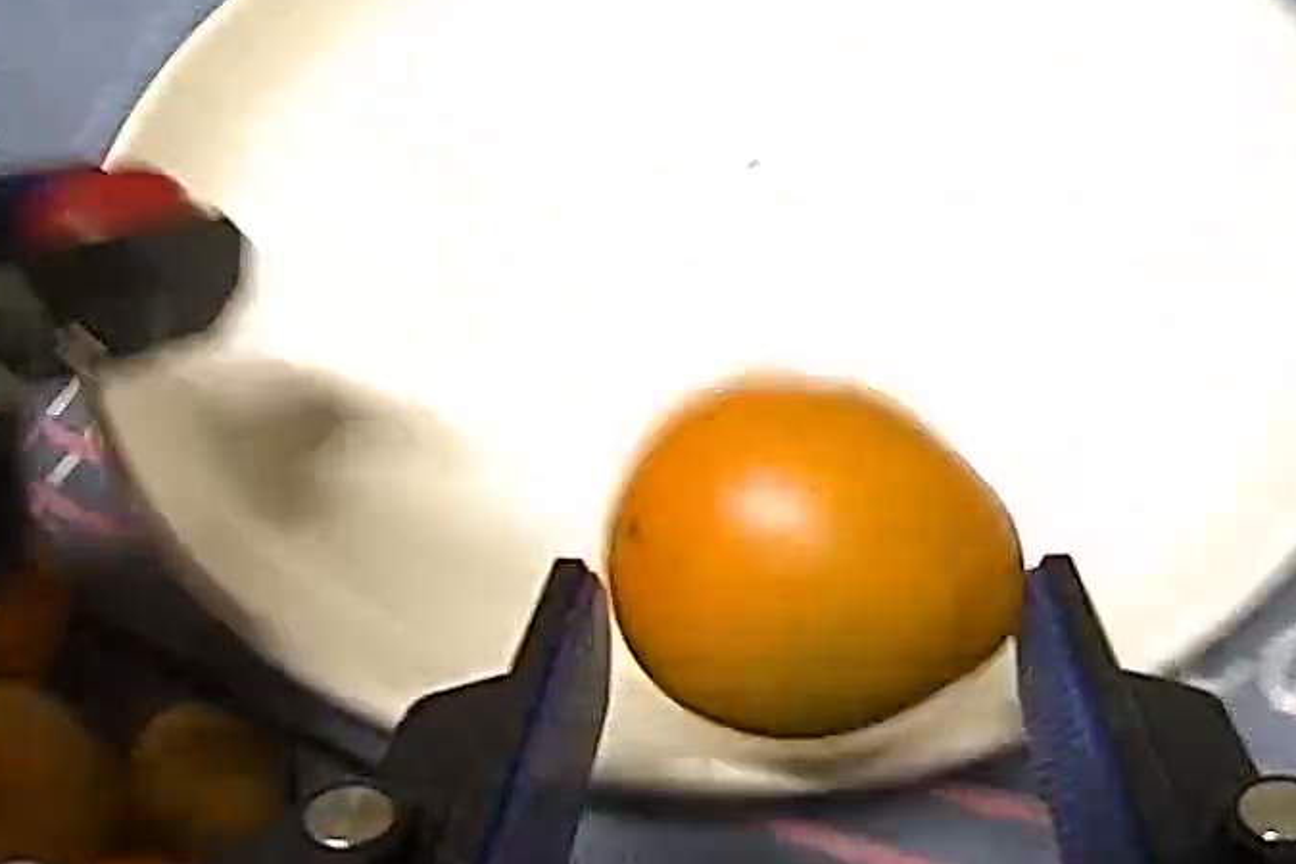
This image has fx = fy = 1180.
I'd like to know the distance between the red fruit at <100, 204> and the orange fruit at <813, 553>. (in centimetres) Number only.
11.5
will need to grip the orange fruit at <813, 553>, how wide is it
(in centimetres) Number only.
3.8
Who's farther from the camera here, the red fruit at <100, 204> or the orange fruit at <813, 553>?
red fruit
